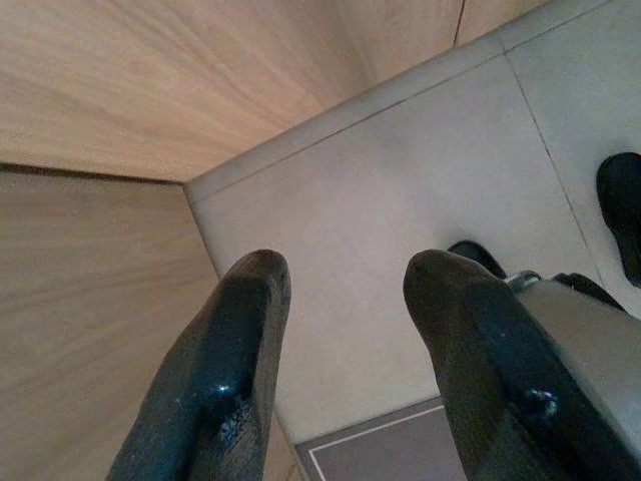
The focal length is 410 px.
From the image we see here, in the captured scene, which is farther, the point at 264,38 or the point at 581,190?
the point at 581,190

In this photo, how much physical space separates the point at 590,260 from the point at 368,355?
35.2cm

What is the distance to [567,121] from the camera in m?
0.566

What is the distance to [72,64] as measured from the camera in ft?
0.831

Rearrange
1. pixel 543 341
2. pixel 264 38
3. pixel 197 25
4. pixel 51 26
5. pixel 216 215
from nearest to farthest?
pixel 543 341 → pixel 51 26 → pixel 197 25 → pixel 264 38 → pixel 216 215

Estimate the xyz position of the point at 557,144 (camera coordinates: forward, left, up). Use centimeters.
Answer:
(57.1, -33.1, 13.3)

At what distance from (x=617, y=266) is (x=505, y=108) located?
27.1 centimetres

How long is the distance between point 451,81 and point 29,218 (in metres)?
0.548

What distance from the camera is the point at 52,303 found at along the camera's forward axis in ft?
1.172

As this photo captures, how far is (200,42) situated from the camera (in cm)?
28.6

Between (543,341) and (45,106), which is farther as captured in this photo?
(45,106)

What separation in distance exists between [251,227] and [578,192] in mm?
490

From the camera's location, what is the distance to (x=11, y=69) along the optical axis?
0.777 ft

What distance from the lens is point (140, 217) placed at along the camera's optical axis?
52.0 cm

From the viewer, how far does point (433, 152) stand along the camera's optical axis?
60.4 centimetres

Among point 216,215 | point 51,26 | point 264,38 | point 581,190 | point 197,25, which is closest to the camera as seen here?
point 51,26

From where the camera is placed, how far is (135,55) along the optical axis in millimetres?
271

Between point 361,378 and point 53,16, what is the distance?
23.29 inches

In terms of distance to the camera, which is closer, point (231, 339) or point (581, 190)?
point (231, 339)

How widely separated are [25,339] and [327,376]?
44.3cm

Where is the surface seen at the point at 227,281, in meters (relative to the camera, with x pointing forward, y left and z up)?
(0.076, 0.018, -0.008)

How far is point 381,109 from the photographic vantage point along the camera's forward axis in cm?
61.1

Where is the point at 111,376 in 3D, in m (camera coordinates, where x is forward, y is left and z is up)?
(0.384, 0.202, -0.131)
